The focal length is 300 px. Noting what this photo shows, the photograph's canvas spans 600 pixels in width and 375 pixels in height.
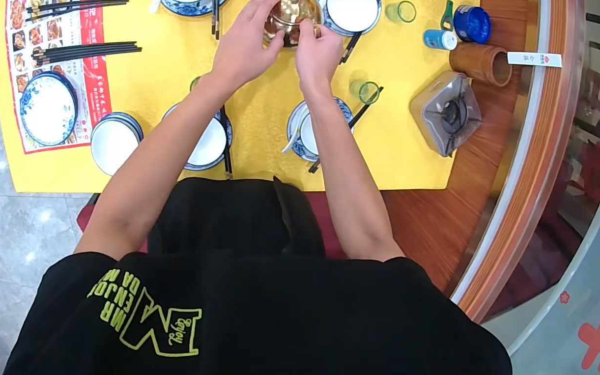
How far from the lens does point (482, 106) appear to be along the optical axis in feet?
2.467

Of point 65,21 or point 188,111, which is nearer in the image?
point 188,111

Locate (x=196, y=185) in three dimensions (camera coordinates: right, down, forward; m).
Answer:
(-0.207, -0.003, 0.580)

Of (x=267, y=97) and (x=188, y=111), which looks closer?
(x=188, y=111)

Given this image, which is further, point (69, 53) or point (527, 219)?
point (527, 219)

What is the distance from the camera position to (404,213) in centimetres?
114.8

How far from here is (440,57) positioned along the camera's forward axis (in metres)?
0.691

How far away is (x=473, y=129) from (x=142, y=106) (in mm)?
845

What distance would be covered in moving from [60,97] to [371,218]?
2.187 ft

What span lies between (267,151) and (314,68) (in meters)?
0.309

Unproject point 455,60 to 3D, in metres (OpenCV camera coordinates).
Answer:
(0.427, -0.333, 0.682)

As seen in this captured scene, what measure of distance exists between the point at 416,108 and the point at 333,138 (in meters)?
0.427

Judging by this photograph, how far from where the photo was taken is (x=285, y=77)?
25.26 inches

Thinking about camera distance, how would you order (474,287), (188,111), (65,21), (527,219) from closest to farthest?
(188,111), (65,21), (527,219), (474,287)

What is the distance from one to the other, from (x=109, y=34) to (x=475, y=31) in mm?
919

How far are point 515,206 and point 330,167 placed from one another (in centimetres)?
54.8

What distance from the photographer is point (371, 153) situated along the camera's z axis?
2.500 ft

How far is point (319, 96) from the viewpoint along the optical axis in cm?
42.2

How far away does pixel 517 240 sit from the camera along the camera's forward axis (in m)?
0.660

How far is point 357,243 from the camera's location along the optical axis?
1.408 feet

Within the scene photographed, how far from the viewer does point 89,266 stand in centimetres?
22.3

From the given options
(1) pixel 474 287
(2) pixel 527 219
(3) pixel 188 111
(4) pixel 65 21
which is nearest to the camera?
(3) pixel 188 111

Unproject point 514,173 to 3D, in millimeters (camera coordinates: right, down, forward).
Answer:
(558, -33, 634)
